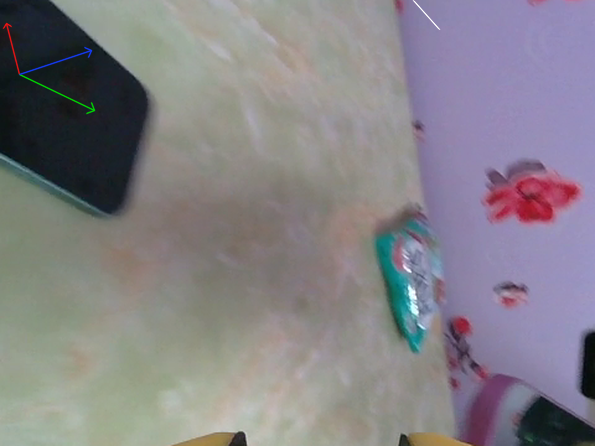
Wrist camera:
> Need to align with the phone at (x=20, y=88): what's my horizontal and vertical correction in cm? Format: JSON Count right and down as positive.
{"right_cm": -11.4, "down_cm": -4.5}
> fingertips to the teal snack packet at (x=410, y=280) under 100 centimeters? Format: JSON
{"answer": true}
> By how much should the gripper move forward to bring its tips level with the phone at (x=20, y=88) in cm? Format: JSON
{"answer_cm": 11.9}
